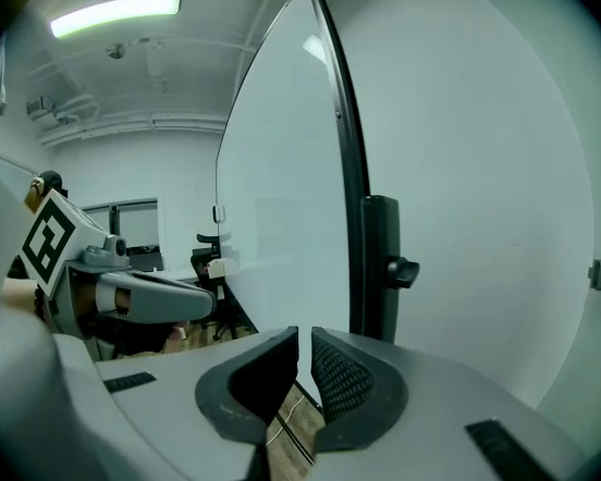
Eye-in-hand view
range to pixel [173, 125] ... 5.5 feet.
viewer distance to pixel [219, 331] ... 5.8 feet.
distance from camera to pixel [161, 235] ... 6.2 feet.
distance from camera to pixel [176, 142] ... 6.3 feet.
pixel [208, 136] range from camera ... 7.0 feet.
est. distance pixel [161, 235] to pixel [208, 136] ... 5.3 feet.
